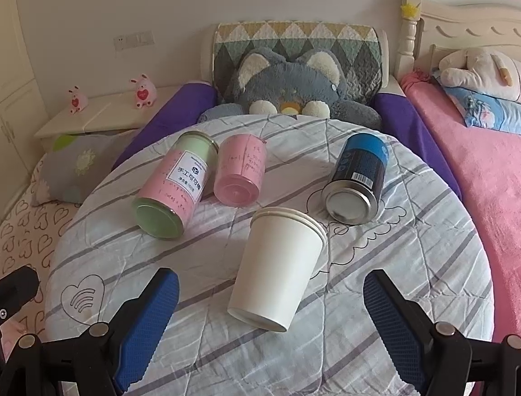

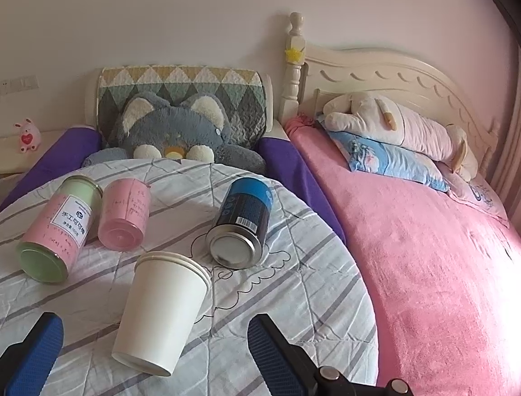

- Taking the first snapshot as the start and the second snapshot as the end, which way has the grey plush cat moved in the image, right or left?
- left
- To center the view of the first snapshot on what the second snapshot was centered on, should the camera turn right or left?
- right
